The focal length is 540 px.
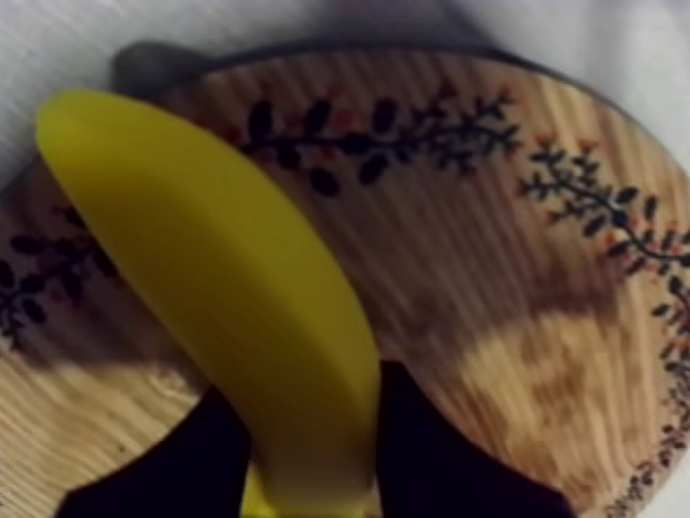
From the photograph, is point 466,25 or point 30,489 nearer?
point 466,25

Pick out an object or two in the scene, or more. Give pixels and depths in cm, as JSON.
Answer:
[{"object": "yellow banana", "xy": [222, 296], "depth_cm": 8.8}, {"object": "round wooden board", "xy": [518, 317], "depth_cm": 14.4}]

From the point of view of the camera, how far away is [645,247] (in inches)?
5.27

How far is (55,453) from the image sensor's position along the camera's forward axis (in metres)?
0.14

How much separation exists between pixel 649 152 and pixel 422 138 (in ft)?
0.20

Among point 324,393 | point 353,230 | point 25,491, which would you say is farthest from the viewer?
point 25,491

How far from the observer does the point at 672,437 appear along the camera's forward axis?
187mm

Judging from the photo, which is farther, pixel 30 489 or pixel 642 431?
pixel 642 431

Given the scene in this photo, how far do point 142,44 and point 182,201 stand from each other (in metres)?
0.04

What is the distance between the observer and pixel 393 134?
0.351ft

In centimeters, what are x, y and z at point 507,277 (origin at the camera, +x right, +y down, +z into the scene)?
(4.2, 0.5, 13.5)

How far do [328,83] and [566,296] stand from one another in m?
0.09

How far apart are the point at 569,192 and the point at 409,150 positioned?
43mm

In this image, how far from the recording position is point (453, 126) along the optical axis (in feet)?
0.35

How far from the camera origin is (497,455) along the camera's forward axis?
0.18 meters

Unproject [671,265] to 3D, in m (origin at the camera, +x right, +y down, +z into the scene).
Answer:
(0.098, 0.002, 0.139)

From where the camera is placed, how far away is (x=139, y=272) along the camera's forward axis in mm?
89

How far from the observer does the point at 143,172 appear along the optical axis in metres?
0.08
